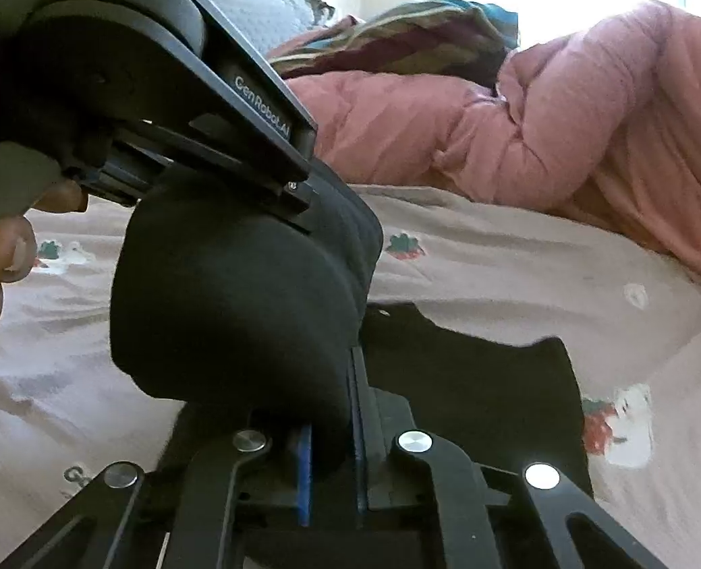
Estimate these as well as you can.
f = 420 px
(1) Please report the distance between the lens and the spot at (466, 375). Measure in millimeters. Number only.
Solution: 285
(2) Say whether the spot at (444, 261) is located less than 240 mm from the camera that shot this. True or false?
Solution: false
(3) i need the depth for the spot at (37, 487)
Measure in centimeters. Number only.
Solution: 15.3
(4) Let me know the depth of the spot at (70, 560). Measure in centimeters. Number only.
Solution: 4.7
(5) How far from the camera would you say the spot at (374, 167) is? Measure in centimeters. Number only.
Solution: 57.1
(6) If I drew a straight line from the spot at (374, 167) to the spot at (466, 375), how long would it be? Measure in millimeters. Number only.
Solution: 371
